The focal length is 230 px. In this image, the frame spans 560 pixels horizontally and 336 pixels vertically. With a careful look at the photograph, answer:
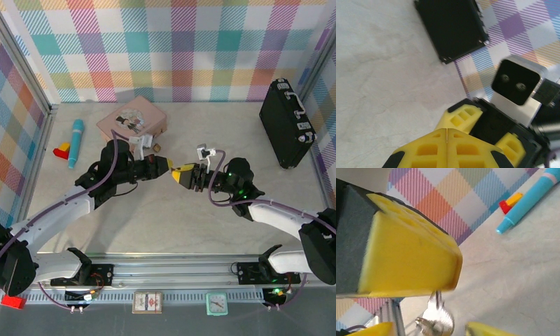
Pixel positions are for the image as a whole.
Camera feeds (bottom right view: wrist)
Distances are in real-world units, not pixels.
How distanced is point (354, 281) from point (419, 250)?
3.0 cm

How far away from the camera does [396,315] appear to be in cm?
64.5

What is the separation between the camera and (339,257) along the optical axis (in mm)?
106

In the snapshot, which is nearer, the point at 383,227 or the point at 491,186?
the point at 383,227

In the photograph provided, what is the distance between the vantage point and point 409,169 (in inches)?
25.54

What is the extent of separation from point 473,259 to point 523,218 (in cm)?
15.3

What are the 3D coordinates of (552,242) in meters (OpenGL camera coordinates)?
(0.192, 0.019, -0.439)

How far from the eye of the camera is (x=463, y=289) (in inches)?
20.40

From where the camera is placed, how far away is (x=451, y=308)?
0.500 m

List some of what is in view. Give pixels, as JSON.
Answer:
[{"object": "padlock", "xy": [436, 322]}]

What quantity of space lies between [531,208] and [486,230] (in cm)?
12.5

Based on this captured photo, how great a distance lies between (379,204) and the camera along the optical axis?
0.105 meters

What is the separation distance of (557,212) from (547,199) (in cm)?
7.1

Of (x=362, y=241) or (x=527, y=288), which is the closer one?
(x=362, y=241)

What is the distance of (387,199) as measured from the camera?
0.130 metres

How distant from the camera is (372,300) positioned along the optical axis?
734 millimetres

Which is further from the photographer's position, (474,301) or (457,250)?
(474,301)

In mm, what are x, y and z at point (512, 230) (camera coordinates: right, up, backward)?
(151, 52, -553)
